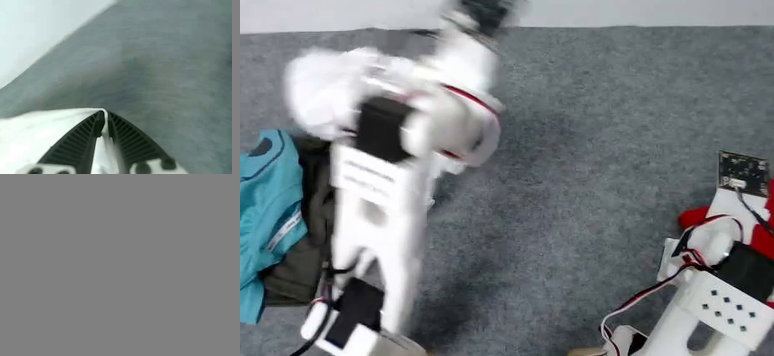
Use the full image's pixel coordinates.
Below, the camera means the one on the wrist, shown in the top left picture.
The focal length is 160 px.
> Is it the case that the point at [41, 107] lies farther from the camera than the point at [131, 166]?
yep
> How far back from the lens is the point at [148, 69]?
It's 365 mm away.
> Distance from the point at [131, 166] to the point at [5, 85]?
Looks like 467 mm.
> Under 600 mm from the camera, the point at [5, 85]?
yep
